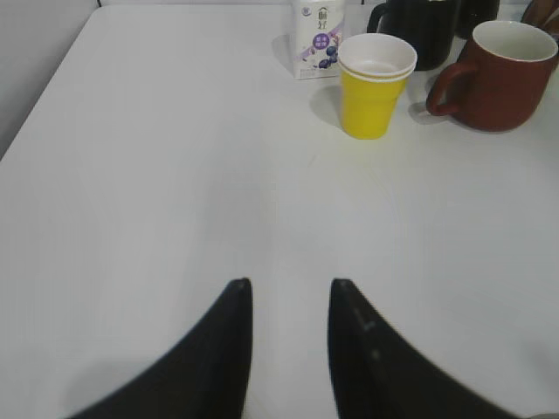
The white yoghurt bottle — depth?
The white yoghurt bottle sits about 478 millimetres away.

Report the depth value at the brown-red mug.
It's roughly 400 millimetres from the lens.

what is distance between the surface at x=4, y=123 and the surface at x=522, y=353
Somewhere around 524 millimetres.

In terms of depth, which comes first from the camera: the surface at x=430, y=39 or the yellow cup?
The nearer one is the yellow cup.

